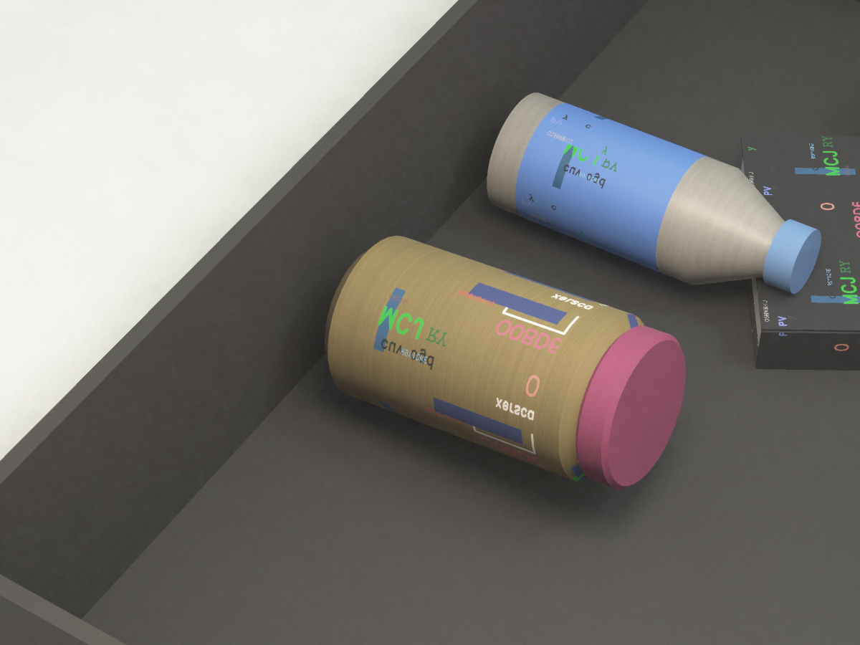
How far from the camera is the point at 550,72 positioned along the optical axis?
1.25 meters

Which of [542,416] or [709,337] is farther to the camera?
[709,337]

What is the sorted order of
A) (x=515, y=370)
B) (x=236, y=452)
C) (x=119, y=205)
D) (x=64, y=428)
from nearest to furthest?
(x=64, y=428) → (x=515, y=370) → (x=236, y=452) → (x=119, y=205)

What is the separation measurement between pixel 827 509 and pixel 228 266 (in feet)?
0.90

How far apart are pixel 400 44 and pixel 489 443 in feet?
0.99

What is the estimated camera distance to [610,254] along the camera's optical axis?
1204mm

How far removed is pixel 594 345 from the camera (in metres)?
1.04

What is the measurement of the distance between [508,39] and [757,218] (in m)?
0.14

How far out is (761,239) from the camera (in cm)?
114.0

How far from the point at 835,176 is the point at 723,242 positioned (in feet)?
0.31

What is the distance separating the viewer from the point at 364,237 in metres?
1.15

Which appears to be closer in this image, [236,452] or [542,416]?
[542,416]

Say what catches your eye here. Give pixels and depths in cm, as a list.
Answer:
- jar [505, 362]: 104.9 cm

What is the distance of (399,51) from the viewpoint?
51.34 inches

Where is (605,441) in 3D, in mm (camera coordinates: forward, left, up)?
(1033, -69, -47)

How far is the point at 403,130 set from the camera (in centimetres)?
113.4

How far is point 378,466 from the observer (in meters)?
1.11

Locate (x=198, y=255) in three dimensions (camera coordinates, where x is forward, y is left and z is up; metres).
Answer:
(1.205, 0.106, 0.031)
